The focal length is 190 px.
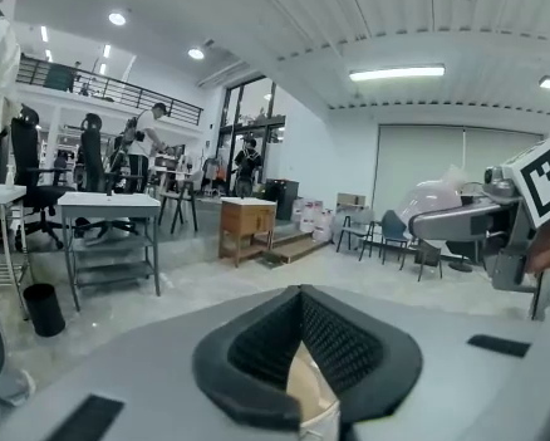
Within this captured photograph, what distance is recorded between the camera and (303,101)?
3.033 meters

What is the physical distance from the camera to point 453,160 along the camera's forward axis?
2.500 m

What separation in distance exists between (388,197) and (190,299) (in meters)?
3.697

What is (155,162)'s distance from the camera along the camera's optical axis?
2710 millimetres

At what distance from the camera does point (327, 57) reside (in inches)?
71.59

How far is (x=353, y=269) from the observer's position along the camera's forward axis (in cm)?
247.8

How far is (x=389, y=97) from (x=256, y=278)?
12.336ft

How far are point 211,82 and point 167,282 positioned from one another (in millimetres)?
7911

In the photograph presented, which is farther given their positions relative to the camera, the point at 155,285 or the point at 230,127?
the point at 230,127

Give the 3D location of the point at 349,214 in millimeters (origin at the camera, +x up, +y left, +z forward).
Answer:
(90, -1340, 3257)

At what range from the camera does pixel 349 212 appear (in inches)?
129.72

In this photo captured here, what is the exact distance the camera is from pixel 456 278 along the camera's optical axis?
203.3 cm

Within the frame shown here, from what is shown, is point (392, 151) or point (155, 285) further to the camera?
point (392, 151)

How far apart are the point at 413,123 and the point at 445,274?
2.803 m

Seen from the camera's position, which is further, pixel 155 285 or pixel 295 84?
pixel 295 84

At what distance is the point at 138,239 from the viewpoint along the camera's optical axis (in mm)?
1495

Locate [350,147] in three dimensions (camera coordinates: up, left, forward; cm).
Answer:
(155.5, -163.5, 367.8)
